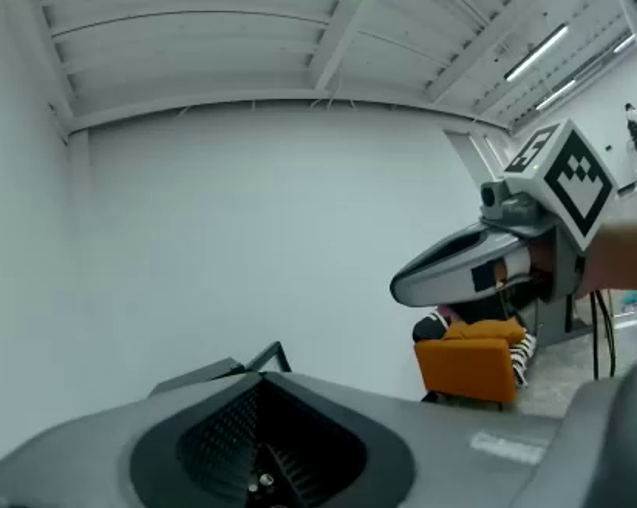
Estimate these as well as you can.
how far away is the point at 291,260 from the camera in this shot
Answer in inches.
roughly 54.7 in

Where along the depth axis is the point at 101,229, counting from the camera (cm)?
roughly 90.4 cm

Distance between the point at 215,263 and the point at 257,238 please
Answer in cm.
roughly 28.9 cm

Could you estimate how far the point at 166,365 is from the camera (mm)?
roughly 896 mm

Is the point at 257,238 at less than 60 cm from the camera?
no

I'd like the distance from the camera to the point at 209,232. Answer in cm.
roughly 120.3 cm

